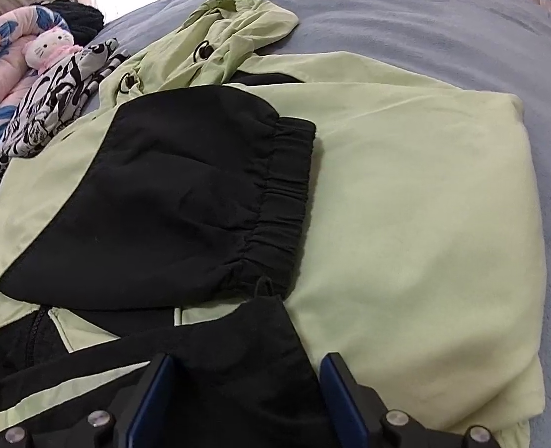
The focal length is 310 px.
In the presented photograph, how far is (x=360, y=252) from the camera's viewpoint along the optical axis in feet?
0.423

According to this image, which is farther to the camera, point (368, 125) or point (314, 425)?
point (368, 125)

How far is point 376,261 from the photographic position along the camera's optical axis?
0.122 m

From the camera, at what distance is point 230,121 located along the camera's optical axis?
0.188 metres

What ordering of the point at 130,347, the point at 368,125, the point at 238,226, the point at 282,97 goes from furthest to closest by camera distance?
the point at 282,97 → the point at 368,125 → the point at 238,226 → the point at 130,347

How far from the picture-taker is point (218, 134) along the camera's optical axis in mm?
188

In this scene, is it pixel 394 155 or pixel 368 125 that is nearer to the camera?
pixel 394 155

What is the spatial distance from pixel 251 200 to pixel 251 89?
0.360 feet

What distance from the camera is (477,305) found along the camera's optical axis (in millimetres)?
94

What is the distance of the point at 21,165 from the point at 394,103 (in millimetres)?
482

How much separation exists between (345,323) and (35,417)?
6.81 inches

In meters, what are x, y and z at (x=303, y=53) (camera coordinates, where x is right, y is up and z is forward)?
(0.031, 0.170, 0.268)

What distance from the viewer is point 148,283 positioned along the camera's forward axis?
0.145 m

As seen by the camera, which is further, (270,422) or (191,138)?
(191,138)

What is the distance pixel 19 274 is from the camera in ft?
0.594

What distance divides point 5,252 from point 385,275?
33.0 centimetres

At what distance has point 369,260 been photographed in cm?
12.4

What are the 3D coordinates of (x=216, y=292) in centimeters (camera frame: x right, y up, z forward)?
(-2.7, -3.1, 13.3)

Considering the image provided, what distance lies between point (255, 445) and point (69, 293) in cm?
14.8

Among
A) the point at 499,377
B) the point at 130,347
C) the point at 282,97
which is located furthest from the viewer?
the point at 282,97

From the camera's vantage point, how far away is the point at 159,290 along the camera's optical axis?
140 millimetres

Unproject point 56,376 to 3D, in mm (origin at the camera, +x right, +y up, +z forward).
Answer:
(-123, -80, 121)

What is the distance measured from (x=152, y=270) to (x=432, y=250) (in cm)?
13.6
